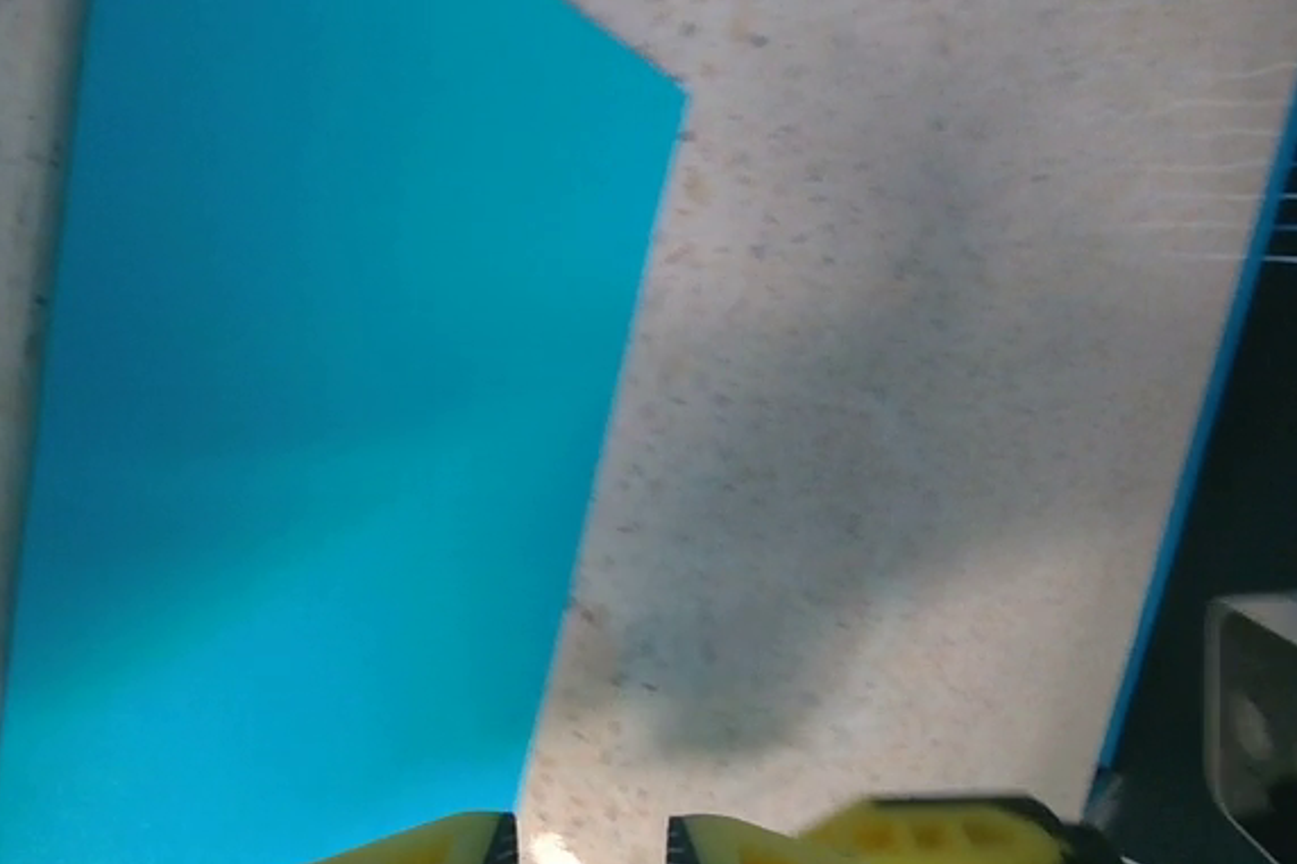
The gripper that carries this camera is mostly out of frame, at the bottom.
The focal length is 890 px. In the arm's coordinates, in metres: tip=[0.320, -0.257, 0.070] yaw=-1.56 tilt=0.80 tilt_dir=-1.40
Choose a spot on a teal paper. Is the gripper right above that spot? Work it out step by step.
Teal paper: pixel (361, 212)
Where the gripper would land: (304, 655)
Error right in the image ~ 0.016 m
Error up in the image ~ 0.064 m
Image right, in the arm's axes = (cos(yaw), sin(yaw)) = (cos(-1.56), sin(-1.56)) = (0.011, -1.000)
Image up, in the arm's axes = (-sin(yaw), cos(yaw)) = (1.000, 0.011)
Move = error right * image right + error up * image up = 0.016 * (0.011, -1.000) + 0.064 * (1.000, 0.011) = (0.064, -0.015) m
Goal = tip + move = (0.320, -0.257) + (0.064, -0.015) = (0.384, -0.272) m
Length of the move = sqrt(0.064**2 + (-0.015)**2) = 0.066 m
Lined up (within 0.02 m)? 0.066 >= 0.02, so no
